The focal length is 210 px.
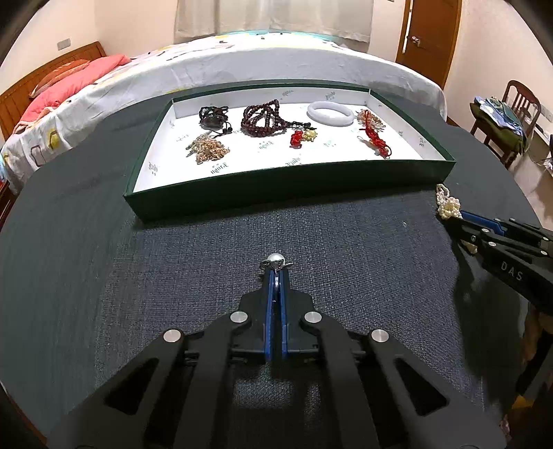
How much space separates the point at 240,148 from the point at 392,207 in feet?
0.528

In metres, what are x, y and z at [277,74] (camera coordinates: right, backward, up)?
(0.001, -0.428, 0.360)

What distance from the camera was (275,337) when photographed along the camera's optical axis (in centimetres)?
10.8

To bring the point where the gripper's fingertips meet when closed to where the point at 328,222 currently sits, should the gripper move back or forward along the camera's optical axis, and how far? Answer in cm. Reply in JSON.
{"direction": "forward", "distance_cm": 2.7}

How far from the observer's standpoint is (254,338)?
0.230 ft

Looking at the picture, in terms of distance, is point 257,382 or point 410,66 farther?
point 410,66

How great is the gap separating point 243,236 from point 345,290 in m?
0.078

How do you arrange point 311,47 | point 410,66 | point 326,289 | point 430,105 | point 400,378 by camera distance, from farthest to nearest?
1. point 410,66
2. point 430,105
3. point 311,47
4. point 326,289
5. point 400,378

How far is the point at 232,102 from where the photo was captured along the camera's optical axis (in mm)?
273

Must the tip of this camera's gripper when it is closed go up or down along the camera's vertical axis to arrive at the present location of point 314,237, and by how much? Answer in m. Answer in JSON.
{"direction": "up", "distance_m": 0.024}

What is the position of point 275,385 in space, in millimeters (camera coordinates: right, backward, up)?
(-1, -91, -88)

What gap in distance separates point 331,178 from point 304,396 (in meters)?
0.149

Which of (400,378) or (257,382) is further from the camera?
(257,382)

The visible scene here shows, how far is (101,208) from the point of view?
0.533 feet

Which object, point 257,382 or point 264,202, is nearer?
point 257,382

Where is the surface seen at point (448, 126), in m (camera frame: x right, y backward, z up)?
(0.434, -0.365, 0.243)

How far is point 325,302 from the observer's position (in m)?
0.121

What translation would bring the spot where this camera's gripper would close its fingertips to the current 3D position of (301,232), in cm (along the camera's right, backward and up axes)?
(1.8, -2.1, 2.8)

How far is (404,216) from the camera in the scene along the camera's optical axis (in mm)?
164

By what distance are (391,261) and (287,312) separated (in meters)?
0.096

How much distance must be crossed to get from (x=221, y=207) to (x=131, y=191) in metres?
0.074

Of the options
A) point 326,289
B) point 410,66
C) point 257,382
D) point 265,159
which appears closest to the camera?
point 257,382

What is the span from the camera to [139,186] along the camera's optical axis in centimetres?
15.1

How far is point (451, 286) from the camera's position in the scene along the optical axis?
122 mm

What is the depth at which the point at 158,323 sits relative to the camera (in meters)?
0.108

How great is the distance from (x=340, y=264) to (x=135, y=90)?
2.075ft

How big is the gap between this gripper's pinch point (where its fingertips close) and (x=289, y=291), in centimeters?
3.3
